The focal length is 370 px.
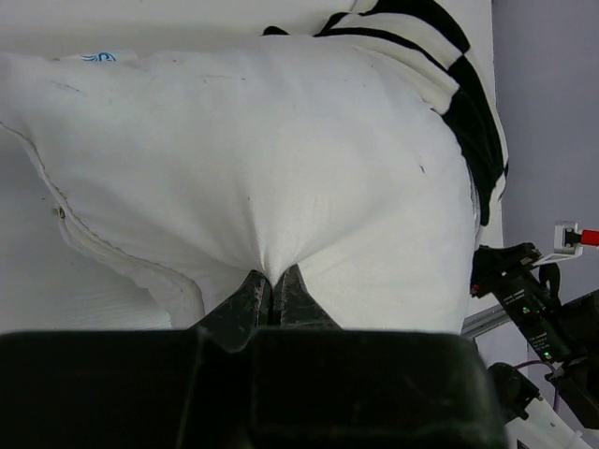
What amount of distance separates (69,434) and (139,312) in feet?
1.36

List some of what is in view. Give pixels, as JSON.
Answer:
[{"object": "pillow", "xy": [280, 159]}, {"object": "pillowcase", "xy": [474, 130]}]

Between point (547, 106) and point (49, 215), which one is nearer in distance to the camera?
point (49, 215)

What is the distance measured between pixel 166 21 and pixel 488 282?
1.708ft

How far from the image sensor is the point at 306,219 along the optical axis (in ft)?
0.51

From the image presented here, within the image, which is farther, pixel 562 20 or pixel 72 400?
pixel 562 20

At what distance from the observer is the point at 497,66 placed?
2.587 feet

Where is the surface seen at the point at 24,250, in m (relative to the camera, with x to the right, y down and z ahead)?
(-0.260, 0.022, 0.353)

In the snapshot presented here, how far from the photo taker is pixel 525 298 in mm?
469

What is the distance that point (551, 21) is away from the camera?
69.9cm

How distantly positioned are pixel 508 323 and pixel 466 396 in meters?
0.91

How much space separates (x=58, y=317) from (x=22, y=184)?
0.446ft

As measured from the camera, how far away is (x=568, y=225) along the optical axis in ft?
1.50

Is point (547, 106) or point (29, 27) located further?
point (547, 106)

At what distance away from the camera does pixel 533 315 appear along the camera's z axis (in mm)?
463

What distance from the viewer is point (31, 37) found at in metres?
0.35

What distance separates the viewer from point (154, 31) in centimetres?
40.5

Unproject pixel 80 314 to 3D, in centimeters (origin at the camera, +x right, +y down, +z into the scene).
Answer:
(-22.1, 9.1, 38.0)
